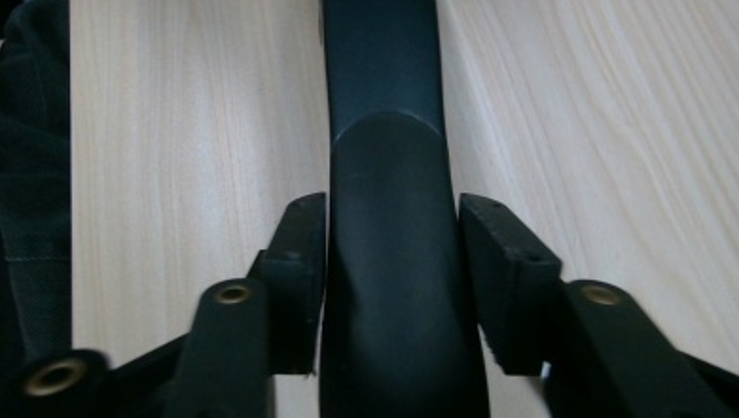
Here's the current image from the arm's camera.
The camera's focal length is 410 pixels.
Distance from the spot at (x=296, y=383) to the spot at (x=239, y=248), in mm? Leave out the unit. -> 64
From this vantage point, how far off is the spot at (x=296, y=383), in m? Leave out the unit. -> 0.17
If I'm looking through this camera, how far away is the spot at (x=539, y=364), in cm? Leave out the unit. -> 8
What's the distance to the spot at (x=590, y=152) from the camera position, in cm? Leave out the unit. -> 20
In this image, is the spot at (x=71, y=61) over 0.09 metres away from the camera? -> yes
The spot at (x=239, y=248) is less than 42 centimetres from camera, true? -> yes
